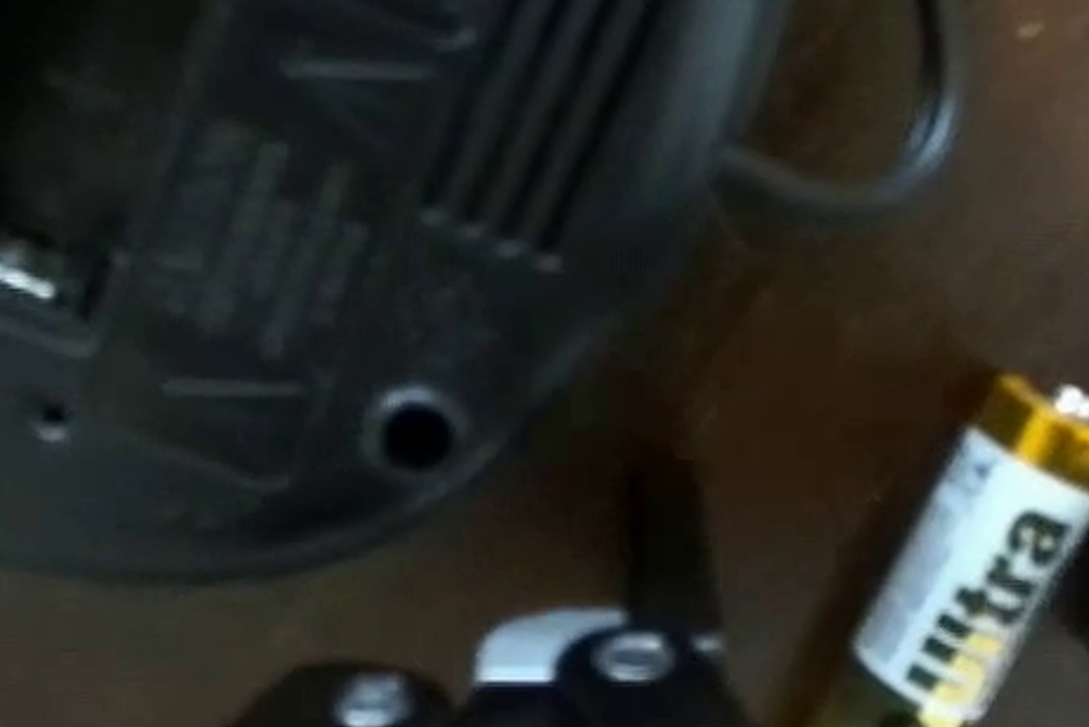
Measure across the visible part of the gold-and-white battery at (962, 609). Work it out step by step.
Real span ≈ 1.4 cm
Endpoints: (892, 570), (1022, 643)
Apparent span = √((1022 - 892)² + (643 - 570)²) = 149 px
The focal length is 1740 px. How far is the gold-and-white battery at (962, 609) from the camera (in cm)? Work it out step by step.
Distance = focal length × real span / apparent span = 1740 × 1.4 / 149 = 16.3 cm
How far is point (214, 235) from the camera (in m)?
0.12
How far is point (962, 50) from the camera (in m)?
0.16
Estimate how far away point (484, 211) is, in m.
0.12
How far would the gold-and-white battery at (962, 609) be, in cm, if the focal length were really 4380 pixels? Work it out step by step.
Distance = focal length × real span / apparent span = 4380 × 1.4 / 149 = 41.2 cm
